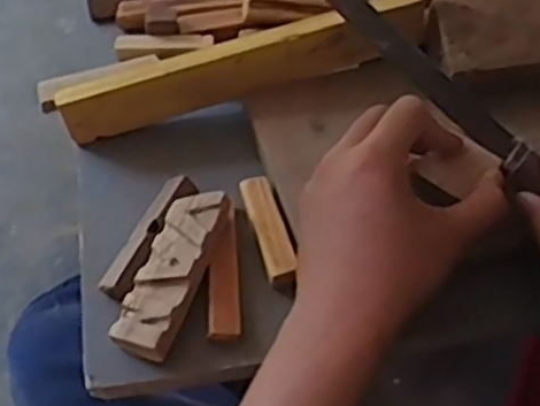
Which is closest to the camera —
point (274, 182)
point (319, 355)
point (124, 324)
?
point (319, 355)

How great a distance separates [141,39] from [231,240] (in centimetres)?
18.3

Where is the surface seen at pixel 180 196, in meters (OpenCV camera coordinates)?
(-0.054, -0.004, 0.490)

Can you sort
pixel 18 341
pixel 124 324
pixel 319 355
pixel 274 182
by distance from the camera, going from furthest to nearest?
pixel 18 341, pixel 274 182, pixel 124 324, pixel 319 355

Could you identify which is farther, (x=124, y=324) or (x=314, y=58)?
(x=314, y=58)

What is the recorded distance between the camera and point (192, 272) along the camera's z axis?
458 millimetres

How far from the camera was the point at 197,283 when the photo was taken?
458 millimetres

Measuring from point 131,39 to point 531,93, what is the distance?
279 mm

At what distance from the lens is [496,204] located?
425 millimetres

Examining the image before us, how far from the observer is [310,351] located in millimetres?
386

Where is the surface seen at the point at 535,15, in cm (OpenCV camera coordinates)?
(17.1, -12.1, 51.9)

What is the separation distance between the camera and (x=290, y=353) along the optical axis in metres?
0.386

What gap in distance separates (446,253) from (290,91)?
17.9cm

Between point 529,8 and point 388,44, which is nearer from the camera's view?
point 388,44

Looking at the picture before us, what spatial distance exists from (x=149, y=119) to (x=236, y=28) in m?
0.097

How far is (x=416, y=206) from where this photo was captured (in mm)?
413

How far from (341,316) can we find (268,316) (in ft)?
0.272

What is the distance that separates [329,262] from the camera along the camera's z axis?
397 millimetres

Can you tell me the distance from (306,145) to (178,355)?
15.3 cm

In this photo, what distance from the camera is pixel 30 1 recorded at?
4.469 feet

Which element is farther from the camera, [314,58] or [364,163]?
[314,58]

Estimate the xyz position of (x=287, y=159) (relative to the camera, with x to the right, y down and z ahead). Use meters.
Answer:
(0.011, -0.027, 0.501)

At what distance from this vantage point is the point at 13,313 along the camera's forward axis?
3.467 ft
